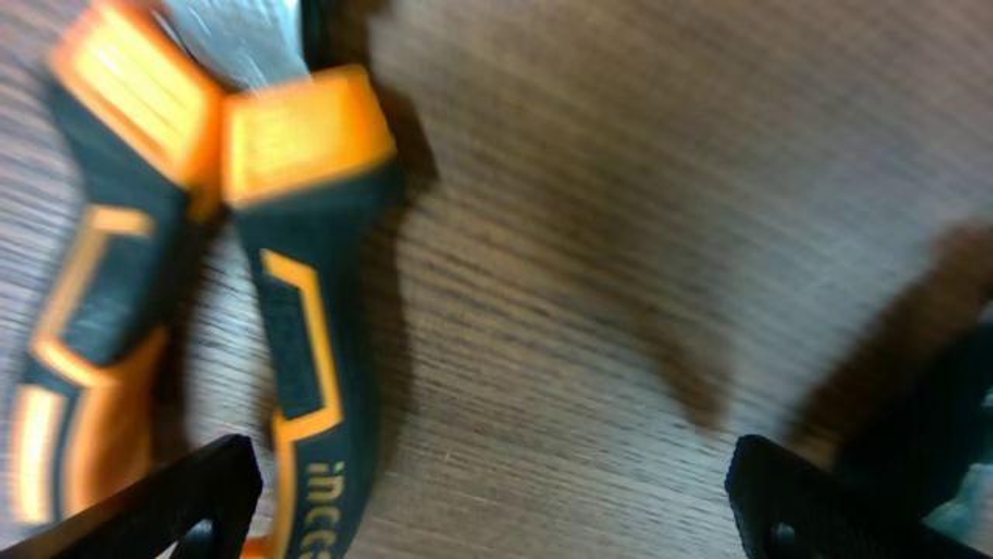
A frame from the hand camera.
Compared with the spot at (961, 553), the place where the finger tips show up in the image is higher.
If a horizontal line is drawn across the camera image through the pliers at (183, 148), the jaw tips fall below it.
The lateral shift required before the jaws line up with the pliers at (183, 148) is 37 millimetres to the left.
